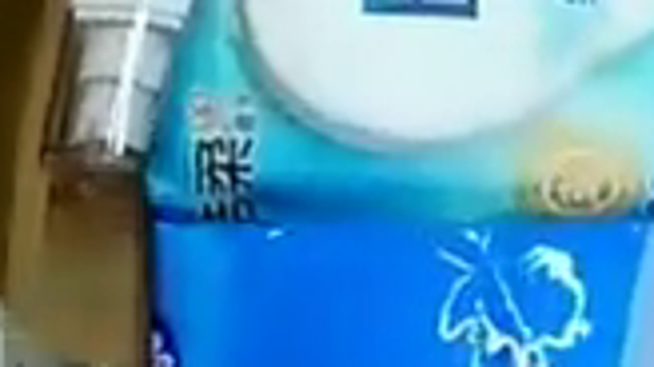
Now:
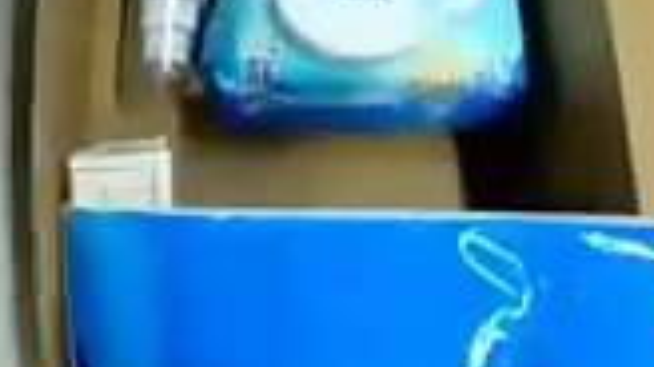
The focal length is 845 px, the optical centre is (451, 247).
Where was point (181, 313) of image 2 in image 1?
moved
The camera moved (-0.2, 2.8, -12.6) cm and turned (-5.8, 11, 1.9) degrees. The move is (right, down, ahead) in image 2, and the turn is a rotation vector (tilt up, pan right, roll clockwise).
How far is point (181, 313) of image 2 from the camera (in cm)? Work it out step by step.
In image 1: it moved, so can't triangulate
Depth by eye ≈ 7.4 cm
